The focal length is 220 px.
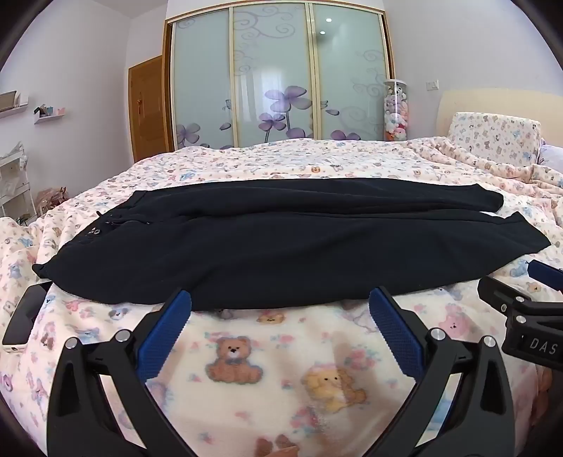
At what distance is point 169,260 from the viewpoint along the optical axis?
7.65 inches

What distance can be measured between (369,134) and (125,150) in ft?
10.858

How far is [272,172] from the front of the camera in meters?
0.551

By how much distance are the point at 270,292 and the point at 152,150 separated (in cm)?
312.9

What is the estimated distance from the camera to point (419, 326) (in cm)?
6.8

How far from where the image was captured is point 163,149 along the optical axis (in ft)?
6.991

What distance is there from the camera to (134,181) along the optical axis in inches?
22.69

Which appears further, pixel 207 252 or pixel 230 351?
pixel 207 252

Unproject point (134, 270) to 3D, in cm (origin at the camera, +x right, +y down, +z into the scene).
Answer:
(-15.2, 4.2, 18.4)

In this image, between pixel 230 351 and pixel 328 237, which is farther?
pixel 328 237

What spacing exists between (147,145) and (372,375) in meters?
3.353

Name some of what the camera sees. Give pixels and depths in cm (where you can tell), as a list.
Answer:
- sliding-door wardrobe (274,77): 178.6 cm
- pillow (493,137)
- phone (25,316)
- pink teddy-bear blanket (282,369): 10.5 cm

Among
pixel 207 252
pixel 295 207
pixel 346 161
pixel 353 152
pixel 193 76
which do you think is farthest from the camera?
pixel 193 76

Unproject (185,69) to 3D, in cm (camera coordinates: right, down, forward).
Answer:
(-103.5, -174.7, 170.6)

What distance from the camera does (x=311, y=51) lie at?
1.633 m

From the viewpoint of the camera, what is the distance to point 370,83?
5.788 ft

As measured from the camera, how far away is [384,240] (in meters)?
0.218

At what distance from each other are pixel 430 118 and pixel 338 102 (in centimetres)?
94.9
